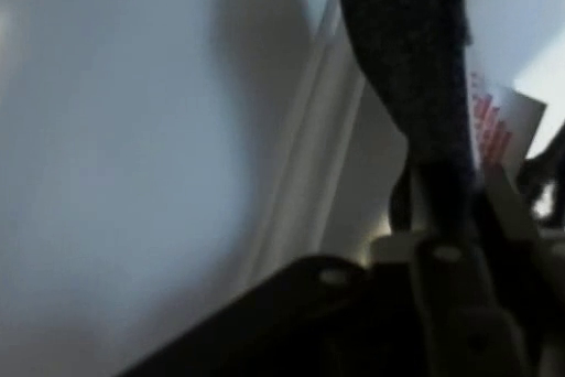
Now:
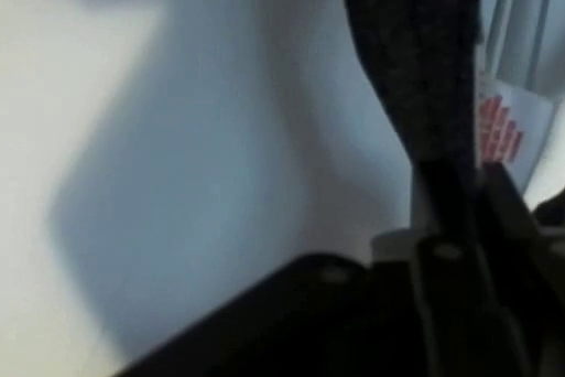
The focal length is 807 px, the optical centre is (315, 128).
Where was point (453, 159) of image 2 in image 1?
on the gripper
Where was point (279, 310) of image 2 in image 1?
on the gripper
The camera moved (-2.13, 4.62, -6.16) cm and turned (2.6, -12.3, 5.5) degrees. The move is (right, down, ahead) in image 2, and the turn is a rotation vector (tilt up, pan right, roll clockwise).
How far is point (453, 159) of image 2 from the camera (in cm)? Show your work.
Same point in image 1: it moves with the camera, so can't triangulate
Depth by eye ≈ 15.7 cm
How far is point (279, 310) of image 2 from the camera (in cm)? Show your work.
Same point in image 1: it moves with the camera, so can't triangulate
Depth by eye ≈ 11.2 cm
